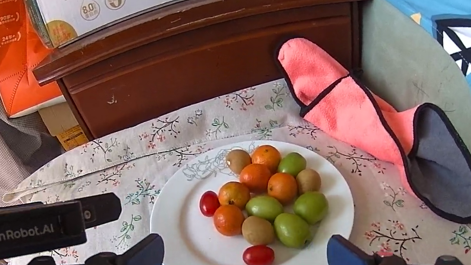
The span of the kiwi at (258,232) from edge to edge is 28 mm.
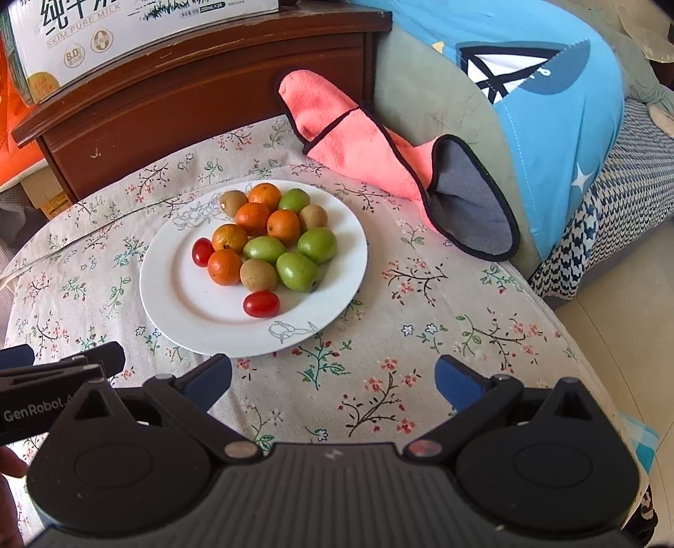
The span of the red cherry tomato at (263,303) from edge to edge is 19 mm.
